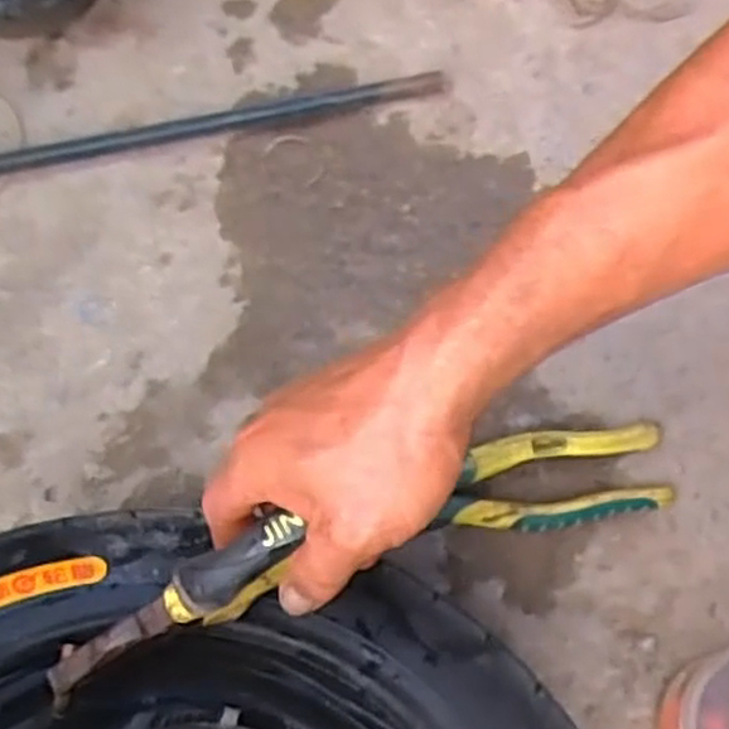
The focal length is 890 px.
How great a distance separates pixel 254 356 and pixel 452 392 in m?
0.249

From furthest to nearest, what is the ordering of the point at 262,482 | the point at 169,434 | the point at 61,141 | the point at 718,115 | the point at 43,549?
the point at 61,141
the point at 169,434
the point at 43,549
the point at 262,482
the point at 718,115

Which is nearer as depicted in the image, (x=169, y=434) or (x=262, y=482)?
(x=262, y=482)

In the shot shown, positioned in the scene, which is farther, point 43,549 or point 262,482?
point 43,549

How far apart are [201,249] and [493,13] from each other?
277mm

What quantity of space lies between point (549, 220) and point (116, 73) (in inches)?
17.26

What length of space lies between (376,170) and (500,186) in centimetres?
8.3

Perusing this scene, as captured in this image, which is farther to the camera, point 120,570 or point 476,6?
point 476,6

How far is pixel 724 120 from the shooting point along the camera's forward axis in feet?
0.900

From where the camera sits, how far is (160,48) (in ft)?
2.100

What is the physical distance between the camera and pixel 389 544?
0.334m

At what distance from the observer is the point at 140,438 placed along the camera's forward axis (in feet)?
1.735

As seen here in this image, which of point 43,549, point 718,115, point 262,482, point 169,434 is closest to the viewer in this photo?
point 718,115

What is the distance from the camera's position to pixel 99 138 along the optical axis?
1.933 feet

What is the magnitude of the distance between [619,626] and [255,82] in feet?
1.407

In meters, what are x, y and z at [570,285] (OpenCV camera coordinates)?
(0.070, -0.027, 0.302)

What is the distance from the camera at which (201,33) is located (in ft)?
2.126

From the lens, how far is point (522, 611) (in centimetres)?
48.8

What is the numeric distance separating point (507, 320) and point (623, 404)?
0.249 m

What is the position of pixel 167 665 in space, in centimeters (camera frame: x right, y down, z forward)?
(-9.3, 14.1, 41.5)

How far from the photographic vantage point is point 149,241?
1.899 ft

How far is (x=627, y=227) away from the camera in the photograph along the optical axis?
0.961 feet

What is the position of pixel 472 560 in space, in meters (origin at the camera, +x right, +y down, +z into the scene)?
(0.060, 0.110, 0.495)
